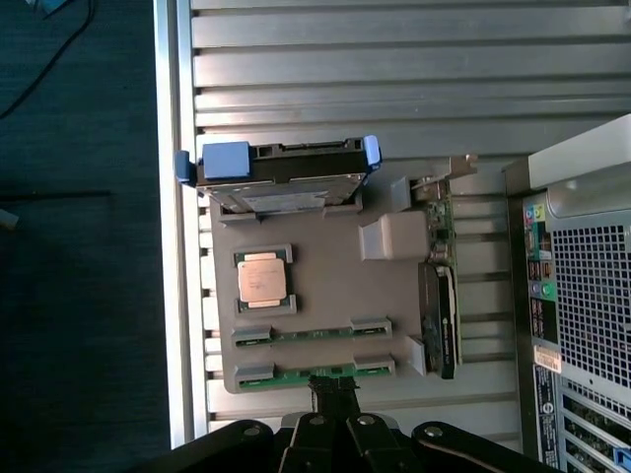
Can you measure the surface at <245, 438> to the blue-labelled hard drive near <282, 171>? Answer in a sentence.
The 3D distance between the surface at <245, 438> and the blue-labelled hard drive near <282, 171> comes to 16 centimetres.
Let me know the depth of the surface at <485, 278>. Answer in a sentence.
Relative to the camera, the surface at <485, 278> sits at a depth of 39 centimetres.
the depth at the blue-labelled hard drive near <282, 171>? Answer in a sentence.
The distance between the lens and the blue-labelled hard drive near <282, 171> is 23 centimetres.
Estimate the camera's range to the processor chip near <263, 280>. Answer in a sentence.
The z-distance from the camera to the processor chip near <263, 280> is 36 centimetres.
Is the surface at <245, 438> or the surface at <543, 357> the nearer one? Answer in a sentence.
Comparing how far the surface at <245, 438> and the surface at <543, 357> are from the camera, the nearer is the surface at <245, 438>.
